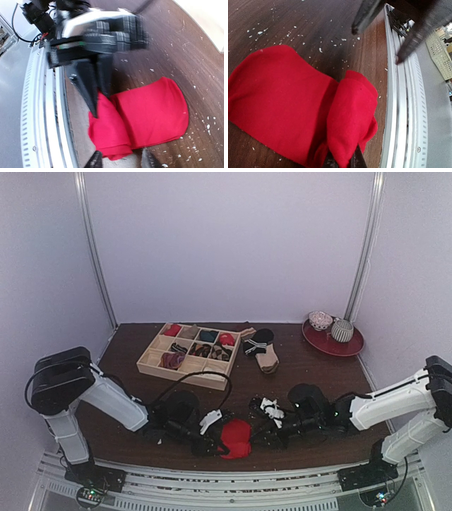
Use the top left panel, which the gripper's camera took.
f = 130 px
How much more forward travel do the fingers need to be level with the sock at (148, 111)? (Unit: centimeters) 7.2 centimeters
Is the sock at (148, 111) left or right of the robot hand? Right
